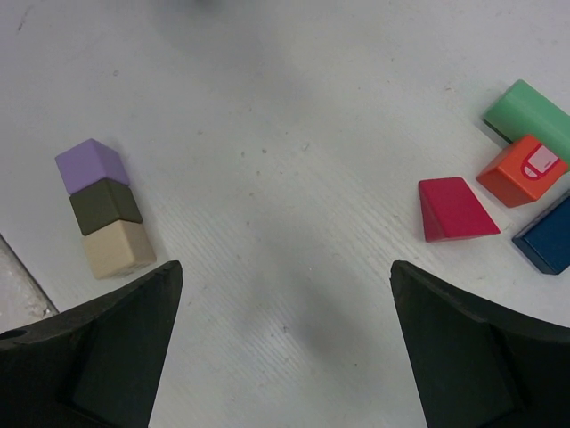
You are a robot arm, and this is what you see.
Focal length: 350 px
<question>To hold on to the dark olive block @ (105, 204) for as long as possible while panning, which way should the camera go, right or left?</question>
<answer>left</answer>
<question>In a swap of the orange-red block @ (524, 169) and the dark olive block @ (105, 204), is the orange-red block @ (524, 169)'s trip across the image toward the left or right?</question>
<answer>left</answer>
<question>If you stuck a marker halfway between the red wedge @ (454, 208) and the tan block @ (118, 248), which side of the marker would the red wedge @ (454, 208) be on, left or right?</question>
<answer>right</answer>
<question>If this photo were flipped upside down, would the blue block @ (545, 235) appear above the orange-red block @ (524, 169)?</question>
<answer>yes</answer>
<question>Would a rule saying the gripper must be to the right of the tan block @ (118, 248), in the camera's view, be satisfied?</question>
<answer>yes</answer>
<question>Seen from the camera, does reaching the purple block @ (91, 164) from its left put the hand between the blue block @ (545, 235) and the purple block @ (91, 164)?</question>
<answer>no</answer>
